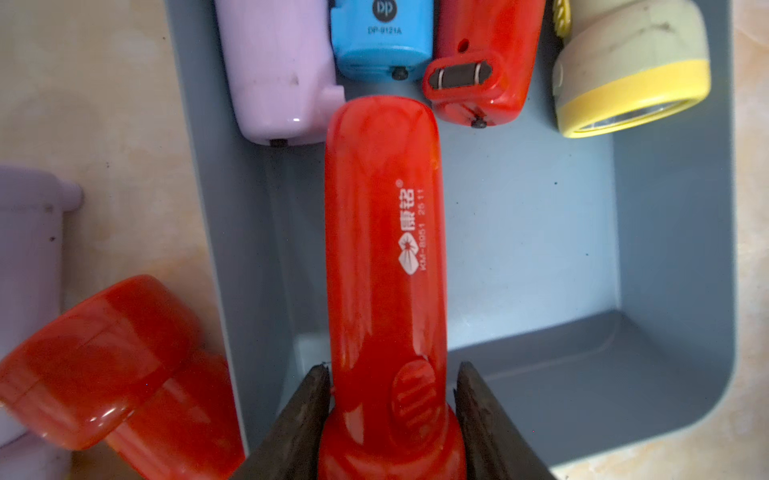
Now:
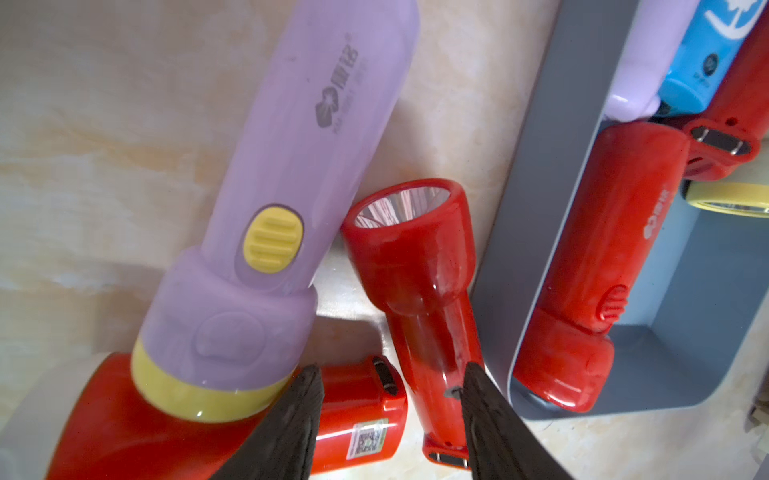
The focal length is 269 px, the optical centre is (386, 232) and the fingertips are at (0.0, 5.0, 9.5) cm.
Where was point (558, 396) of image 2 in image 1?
out of view
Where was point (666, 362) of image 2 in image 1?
[652, 357]
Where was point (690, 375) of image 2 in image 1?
[690, 372]
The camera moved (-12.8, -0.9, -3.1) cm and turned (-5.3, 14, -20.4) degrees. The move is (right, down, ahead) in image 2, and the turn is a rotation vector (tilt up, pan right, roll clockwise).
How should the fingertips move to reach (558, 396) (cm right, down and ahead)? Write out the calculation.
In image 1: out of view, so can't triangulate
Depth by eye ≈ 11.5 cm
Right of the camera ≈ 7.4 cm
Down from the camera ≈ 6.6 cm
From the fingertips = (right, down, depth) − fingertips = (7.4, 6.6, 11.5) − (0.0, 5.0, 9.5) = (7.4, 1.6, 2.0) cm
Is that point where the fingertips would close? no
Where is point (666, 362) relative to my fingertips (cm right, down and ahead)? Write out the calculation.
In image 1: (652, 357)
Lens distortion: small
Without the rotation = (652, 357) rotated by (5.3, -14, 20.4) degrees = (497, 369)
Parallax in x = 497 − 666 = -169 px
Pixels from centre = 497 − 386 = 111 px
Depth = (focal length × move right − pixels from centre × move ahead) / parallax = (269 × (-12.8) − 111 × (-3.1)) / (-169) = (-3443.2 − (-344.1)) / (-169) = -3099.1 / (-169) = 18.3 cm
Right of the camera ≈ 19.1 cm
Down from the camera ≈ 8.4 cm
From the fingertips = (right, down, depth) − fingertips = (19.1, 8.4, 18.3) − (0.0, 5.0, 9.5) = (19.1, 3.4, 8.8) cm
Is that point where the fingertips would close? no
